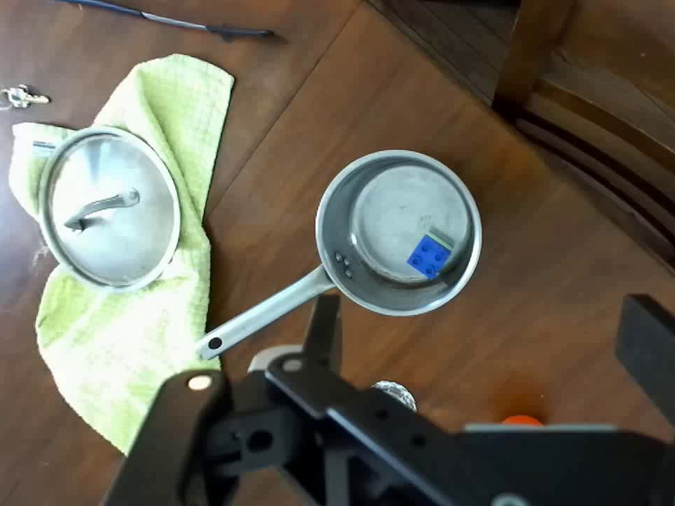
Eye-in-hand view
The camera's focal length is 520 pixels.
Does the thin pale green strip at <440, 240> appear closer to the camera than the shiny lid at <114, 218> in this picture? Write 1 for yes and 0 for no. 1
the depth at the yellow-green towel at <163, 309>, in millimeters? 612 mm.
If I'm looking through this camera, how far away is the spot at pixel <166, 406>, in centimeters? 10 cm.
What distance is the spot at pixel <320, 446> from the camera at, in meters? 0.10 m.
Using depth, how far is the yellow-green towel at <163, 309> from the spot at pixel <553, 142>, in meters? 0.48 m.
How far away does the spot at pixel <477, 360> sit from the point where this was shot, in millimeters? 552 mm.
